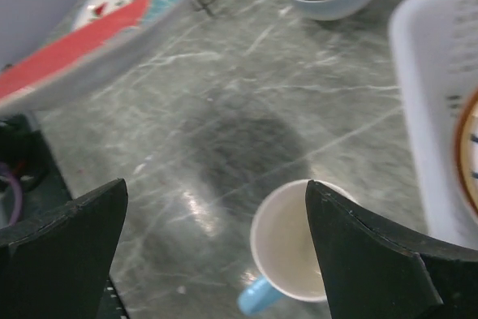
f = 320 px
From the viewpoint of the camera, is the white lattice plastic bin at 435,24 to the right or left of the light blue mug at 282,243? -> right
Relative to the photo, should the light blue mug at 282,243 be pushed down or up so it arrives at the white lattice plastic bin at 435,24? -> up
